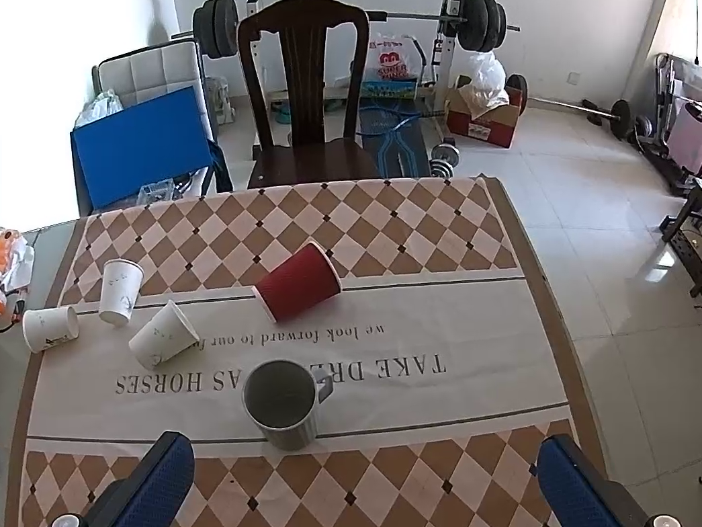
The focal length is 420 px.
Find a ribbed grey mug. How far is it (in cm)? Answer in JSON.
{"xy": [283, 396], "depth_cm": 49.2}
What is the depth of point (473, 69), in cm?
186.4
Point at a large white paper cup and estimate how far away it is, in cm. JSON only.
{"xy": [123, 277], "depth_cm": 58.5}
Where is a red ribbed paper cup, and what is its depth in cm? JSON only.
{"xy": [305, 277], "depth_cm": 56.8}
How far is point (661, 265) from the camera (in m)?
1.71
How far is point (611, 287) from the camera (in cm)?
160.3
